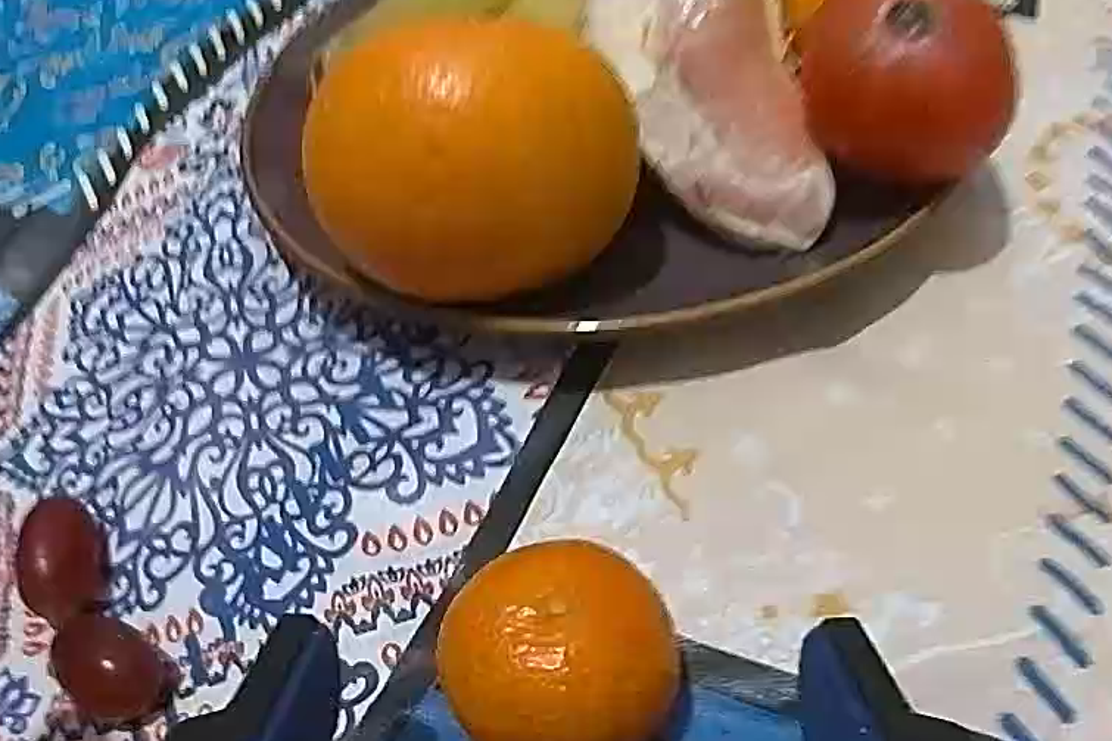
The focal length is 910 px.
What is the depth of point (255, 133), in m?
0.22
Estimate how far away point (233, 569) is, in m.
0.17
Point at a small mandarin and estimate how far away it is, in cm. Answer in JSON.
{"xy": [557, 656], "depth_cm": 12.8}
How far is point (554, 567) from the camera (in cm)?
13.6
